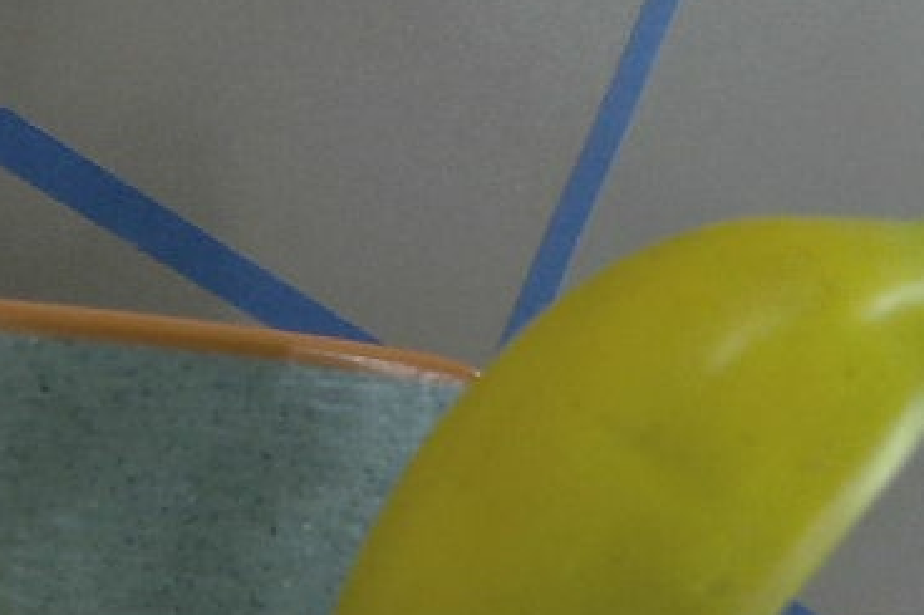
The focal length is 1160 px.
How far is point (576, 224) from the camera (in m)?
0.297
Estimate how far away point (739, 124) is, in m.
0.332
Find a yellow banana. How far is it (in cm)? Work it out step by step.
Position in the image: (583, 556)
Endpoints: (525, 332), (797, 589)
Apparent size = sqrt((797 - 525)^2 + (589 - 332)^2) = 374 px
Physical size: about 4.7 cm
Distance = focal length * physical size / apparent size = 1160 * 4.7 / 374 = 14.6 cm
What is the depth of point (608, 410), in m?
0.142
